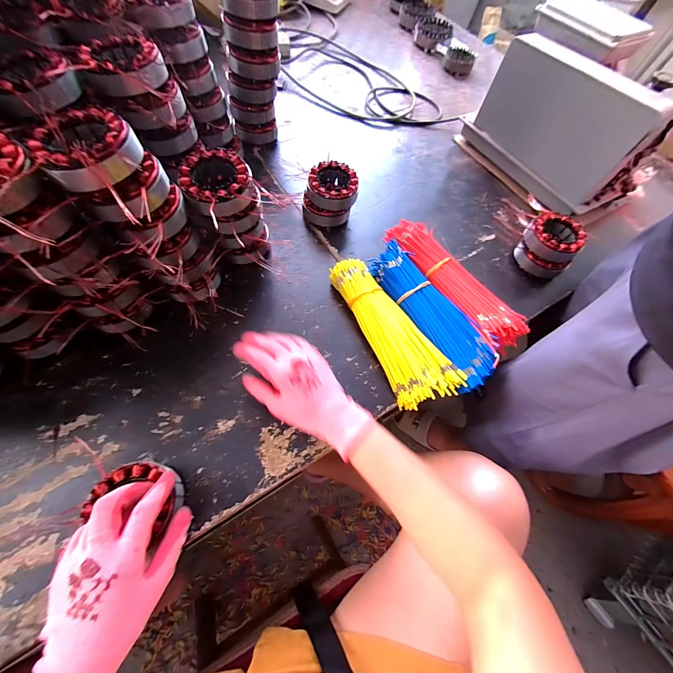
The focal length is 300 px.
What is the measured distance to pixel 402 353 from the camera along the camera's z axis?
0.411 meters

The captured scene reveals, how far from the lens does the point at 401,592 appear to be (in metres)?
0.361

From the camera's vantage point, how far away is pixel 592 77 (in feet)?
1.587

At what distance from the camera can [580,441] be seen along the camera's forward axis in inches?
14.54

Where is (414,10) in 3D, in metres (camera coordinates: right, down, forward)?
(0.242, -1.018, 0.940)

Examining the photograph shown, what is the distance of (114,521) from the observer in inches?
10.18

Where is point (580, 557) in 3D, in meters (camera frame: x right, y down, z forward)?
(0.662, 0.600, 0.819)

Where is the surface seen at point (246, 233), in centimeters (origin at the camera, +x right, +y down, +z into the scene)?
(-13.1, -15.0, 43.9)

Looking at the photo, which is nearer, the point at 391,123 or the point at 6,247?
the point at 6,247

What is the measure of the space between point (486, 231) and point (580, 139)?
0.208 meters

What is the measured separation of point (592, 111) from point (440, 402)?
70.3 centimetres

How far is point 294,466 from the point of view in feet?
1.205

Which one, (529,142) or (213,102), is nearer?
(213,102)

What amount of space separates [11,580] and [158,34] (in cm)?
67.6

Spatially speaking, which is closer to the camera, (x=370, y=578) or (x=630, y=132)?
(x=370, y=578)

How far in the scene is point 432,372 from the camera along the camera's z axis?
15.80 inches

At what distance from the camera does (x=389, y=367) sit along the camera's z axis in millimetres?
418

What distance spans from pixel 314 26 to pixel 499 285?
95.7cm

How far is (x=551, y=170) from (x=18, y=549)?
0.965 metres

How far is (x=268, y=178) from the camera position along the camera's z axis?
0.591 metres

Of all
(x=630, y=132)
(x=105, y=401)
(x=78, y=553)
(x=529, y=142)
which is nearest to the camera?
(x=78, y=553)

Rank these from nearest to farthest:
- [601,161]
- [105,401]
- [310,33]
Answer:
[105,401]
[601,161]
[310,33]

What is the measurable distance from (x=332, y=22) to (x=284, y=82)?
39.1 centimetres
